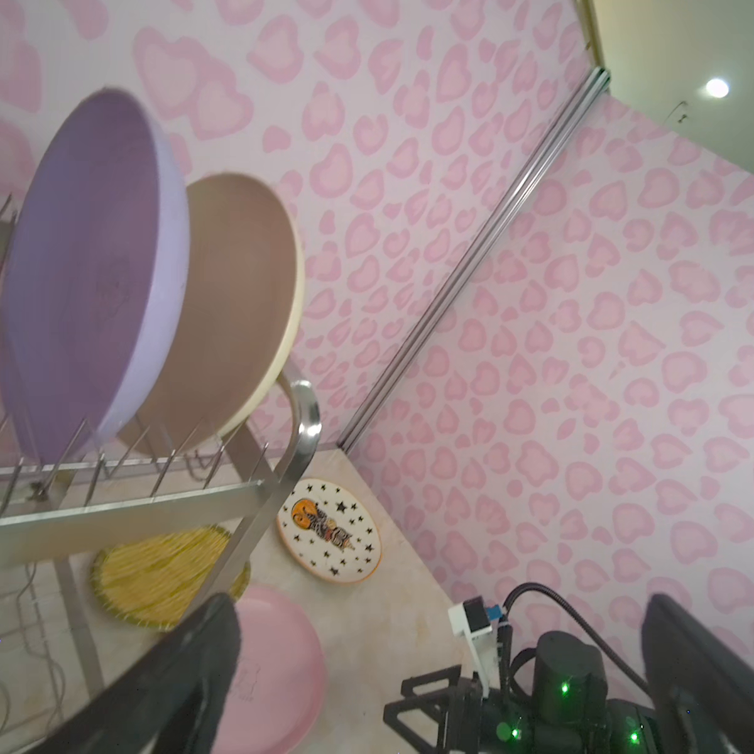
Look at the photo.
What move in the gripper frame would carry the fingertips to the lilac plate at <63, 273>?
left by 23.6 centimeters, up by 2.2 centimeters, forward by 20.3 centimeters

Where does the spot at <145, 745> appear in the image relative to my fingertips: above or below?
below

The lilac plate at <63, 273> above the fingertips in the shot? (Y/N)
Y

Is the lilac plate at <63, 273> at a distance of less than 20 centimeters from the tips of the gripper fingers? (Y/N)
N

